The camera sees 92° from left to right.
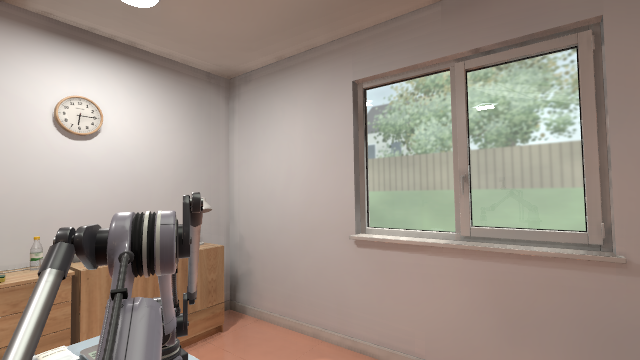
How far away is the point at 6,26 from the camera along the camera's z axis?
2076 millimetres

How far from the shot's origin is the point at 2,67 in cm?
205.4

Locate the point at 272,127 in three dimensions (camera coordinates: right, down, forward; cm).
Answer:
(-47.9, -52.9, 309.4)

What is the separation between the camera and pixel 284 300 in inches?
115.86

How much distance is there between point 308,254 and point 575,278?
6.128 ft

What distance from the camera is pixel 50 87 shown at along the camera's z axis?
2250 millimetres

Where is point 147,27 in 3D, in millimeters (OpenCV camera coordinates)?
(-1359, -1201, 2419)

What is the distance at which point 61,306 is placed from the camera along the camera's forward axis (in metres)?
1.911

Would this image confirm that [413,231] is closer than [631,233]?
No

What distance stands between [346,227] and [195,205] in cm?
224.7

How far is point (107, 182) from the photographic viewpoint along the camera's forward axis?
251.9 centimetres

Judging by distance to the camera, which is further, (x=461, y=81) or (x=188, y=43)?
(x=188, y=43)

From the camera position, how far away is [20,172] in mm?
2105

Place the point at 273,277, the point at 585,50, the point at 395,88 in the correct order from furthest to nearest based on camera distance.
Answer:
1. the point at 395,88
2. the point at 273,277
3. the point at 585,50

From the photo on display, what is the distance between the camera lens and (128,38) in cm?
258.3

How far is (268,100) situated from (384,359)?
8.289 feet

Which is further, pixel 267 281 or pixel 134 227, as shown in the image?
pixel 267 281

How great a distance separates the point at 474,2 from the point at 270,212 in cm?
237.5

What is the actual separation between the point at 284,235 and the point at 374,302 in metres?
1.046

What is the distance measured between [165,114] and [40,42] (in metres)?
0.968

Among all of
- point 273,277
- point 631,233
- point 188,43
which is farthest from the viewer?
point 273,277

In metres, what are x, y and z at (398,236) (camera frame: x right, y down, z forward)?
(0.605, 0.436, 2.367)

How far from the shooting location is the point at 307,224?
2.797m
